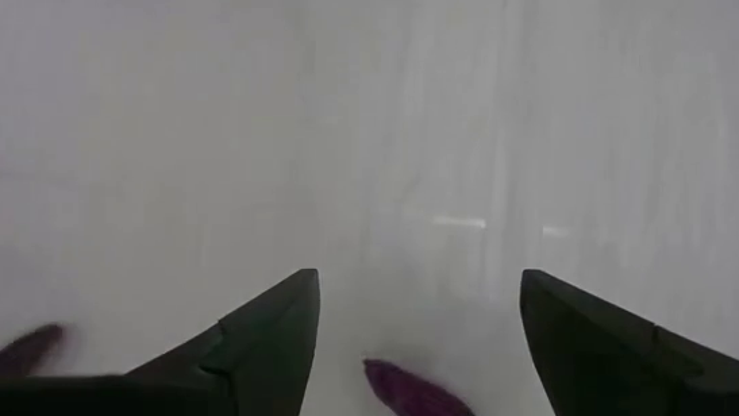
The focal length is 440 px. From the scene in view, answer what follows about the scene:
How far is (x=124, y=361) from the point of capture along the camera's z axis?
0.627ft

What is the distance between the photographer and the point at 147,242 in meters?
0.201

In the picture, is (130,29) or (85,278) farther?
(130,29)

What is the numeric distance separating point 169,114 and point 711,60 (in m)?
0.260

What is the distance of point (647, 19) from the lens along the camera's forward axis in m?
0.208

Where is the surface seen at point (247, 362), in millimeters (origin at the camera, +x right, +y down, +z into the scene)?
(-17, 22, 63)

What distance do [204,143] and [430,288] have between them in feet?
0.407

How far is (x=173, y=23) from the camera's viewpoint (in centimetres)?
22.0

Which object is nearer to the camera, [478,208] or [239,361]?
[239,361]

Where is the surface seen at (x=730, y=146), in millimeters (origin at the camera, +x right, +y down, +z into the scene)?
(165, -28, 194)

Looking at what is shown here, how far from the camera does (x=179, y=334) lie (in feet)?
0.630

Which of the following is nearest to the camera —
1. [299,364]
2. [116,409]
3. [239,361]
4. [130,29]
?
[116,409]

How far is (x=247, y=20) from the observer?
0.219 meters

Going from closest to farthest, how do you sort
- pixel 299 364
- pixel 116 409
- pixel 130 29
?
pixel 116 409 < pixel 299 364 < pixel 130 29

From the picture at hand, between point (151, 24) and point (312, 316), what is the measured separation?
19.6 cm

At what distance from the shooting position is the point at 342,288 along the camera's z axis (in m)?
0.192

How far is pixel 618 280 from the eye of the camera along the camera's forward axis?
0.609ft

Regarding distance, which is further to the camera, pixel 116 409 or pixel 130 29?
pixel 130 29

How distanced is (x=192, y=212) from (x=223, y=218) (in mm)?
15

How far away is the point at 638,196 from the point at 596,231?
1.01 inches

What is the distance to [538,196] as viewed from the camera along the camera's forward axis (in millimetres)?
195

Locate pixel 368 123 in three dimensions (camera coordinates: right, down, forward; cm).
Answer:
(0.0, -3.9, 20.5)

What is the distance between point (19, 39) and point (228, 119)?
118 mm
